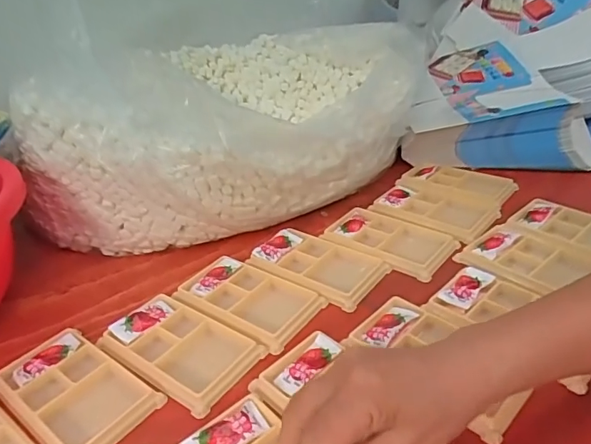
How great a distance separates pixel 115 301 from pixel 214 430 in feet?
0.671

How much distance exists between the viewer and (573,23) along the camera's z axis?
2.701 feet

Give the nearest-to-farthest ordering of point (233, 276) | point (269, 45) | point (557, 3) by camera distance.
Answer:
point (233, 276)
point (269, 45)
point (557, 3)

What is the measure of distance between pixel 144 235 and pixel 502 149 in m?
0.480

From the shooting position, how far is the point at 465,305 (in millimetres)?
423

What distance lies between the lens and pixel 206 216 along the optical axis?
0.524 metres

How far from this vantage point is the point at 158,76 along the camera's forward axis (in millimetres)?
514

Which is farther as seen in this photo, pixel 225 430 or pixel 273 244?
pixel 273 244

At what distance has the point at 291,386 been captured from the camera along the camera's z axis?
36.4cm

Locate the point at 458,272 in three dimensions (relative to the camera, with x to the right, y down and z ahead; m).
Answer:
(0.160, 0.049, 0.467)

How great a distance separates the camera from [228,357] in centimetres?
40.2

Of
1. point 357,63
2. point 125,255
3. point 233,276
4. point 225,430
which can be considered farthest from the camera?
point 357,63

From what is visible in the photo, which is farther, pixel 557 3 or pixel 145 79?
pixel 557 3

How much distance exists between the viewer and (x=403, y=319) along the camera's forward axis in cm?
41.1

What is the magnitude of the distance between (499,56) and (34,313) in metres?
0.769

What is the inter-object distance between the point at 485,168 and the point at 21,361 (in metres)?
0.587

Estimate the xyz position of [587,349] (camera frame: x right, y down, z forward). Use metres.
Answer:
(0.171, 0.075, 0.280)

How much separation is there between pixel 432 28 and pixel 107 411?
3.256 ft

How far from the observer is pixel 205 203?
51.7 cm

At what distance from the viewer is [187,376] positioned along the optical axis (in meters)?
0.391

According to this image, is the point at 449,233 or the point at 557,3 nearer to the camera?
the point at 449,233

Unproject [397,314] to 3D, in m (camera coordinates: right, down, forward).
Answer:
(0.091, 0.082, 0.422)

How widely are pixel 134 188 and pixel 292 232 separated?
0.178m
